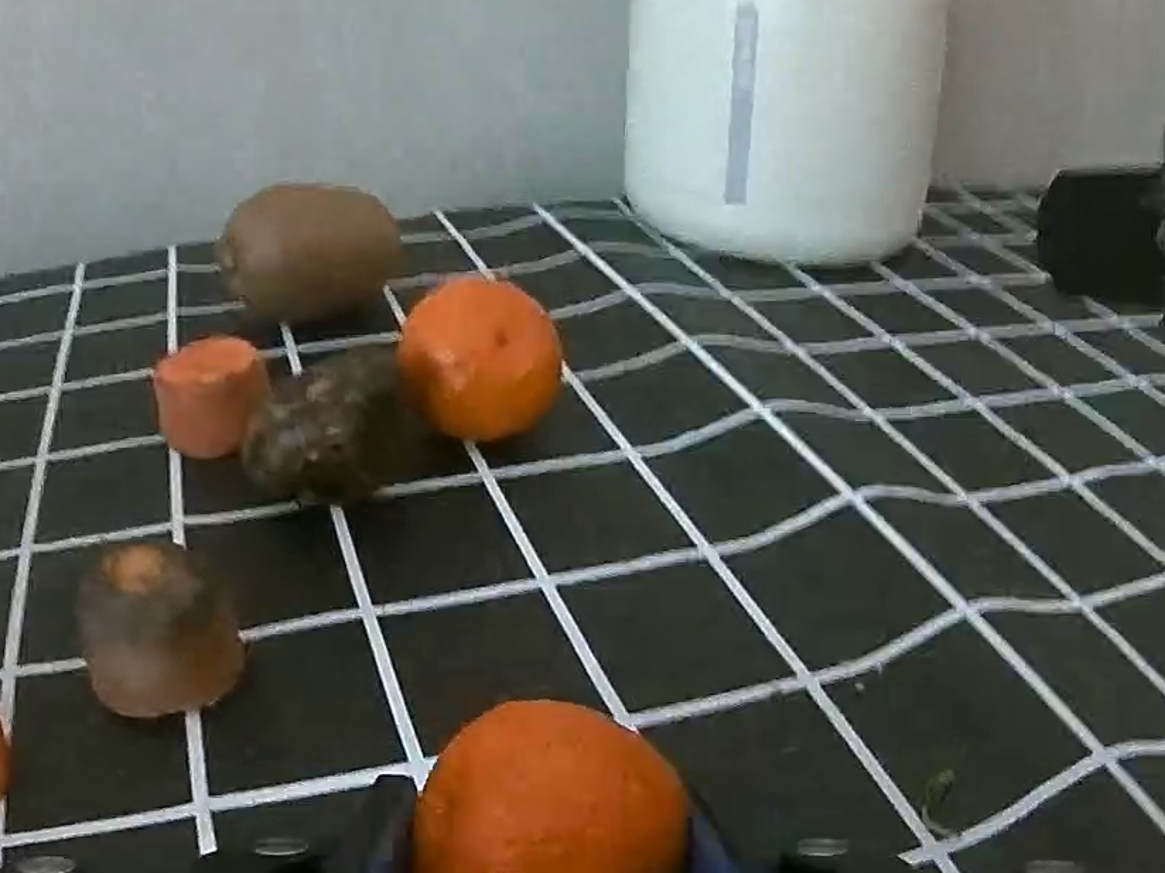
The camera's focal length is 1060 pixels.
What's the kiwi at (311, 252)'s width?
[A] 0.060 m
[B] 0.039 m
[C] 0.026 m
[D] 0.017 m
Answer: A
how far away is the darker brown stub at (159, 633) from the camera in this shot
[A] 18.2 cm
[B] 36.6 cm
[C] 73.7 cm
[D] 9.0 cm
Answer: A
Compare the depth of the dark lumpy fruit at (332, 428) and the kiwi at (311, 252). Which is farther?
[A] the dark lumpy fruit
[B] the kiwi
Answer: B
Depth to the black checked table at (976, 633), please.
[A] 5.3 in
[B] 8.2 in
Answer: B
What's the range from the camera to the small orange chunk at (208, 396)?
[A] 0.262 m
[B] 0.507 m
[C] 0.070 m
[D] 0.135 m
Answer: A
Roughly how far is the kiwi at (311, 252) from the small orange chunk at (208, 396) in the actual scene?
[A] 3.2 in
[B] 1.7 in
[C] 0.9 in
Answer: A
